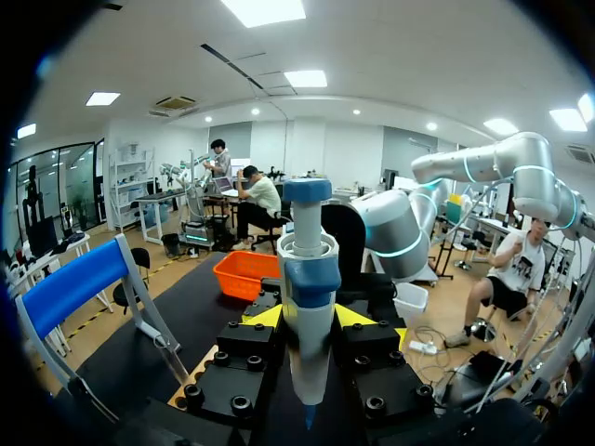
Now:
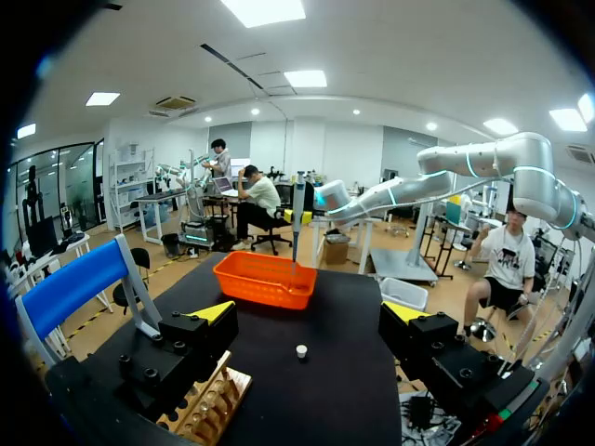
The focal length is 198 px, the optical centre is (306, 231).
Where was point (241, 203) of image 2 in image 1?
[241, 202]
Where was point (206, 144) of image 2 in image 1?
[207, 144]
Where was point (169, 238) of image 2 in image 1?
[169, 238]
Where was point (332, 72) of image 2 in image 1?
[332, 71]
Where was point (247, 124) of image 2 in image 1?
[247, 124]
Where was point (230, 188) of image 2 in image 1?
[230, 188]
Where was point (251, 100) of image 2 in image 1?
[251, 100]
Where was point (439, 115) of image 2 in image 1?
[439, 115]
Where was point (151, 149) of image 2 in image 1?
[151, 149]
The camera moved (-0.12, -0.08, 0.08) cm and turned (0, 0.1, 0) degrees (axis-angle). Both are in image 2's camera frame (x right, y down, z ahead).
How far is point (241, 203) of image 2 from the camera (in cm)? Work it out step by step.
Match in image 1: (241, 202)
Lens distortion: small
With the camera's turn undone = (241, 202) rotated by (0, -0.1, 0) degrees = (241, 202)
Shift in y = 202 - 203 = -1 px, too small to triangulate
Depth ~ 247.3 cm
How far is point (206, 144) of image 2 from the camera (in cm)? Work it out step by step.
Match in image 1: (207, 144)
Lens distortion: too large to triangulate
Depth ~ 552.2 cm
